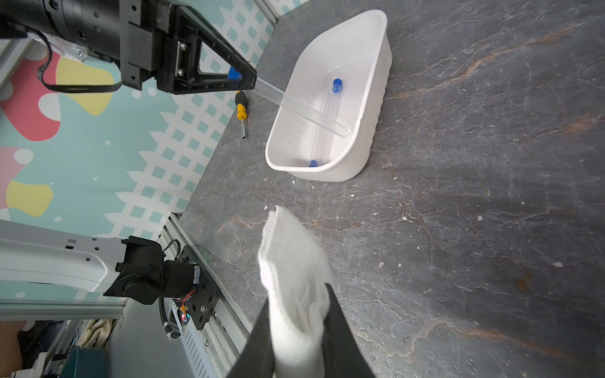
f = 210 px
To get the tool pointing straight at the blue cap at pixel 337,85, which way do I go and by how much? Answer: Translate 6.9 cm right and 6.4 cm up.
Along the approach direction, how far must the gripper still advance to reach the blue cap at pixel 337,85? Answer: About 35.7 cm.
